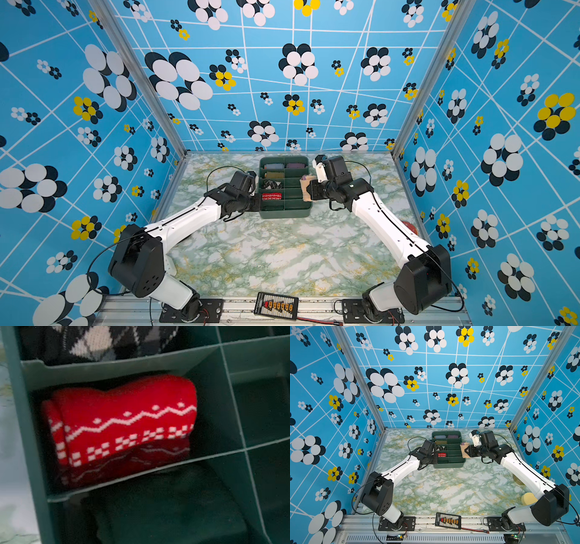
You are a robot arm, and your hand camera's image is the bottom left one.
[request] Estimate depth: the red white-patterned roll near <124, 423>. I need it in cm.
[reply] 15.4 centimeters
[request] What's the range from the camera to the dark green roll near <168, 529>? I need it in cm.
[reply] 15.9 centimeters
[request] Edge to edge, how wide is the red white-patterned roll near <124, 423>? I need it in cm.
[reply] 4.9 centimeters
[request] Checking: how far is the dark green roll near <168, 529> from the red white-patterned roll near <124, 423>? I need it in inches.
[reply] 2.4 inches
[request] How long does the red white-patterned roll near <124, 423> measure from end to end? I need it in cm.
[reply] 8.6 centimeters
